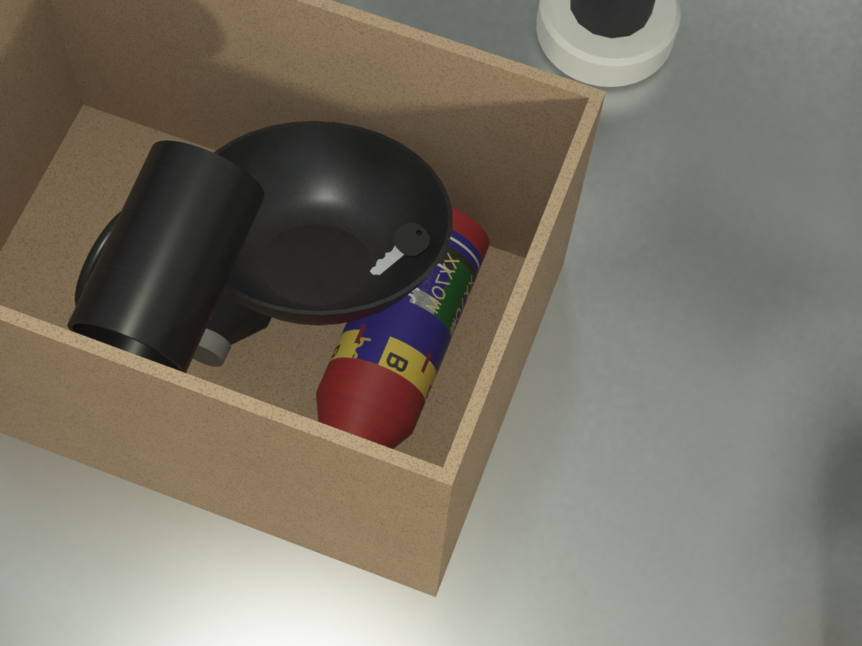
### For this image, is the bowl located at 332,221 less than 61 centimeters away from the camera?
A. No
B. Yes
A

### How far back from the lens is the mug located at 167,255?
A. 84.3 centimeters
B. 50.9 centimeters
A

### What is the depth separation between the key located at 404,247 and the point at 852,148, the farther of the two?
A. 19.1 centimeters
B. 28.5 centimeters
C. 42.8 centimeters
A

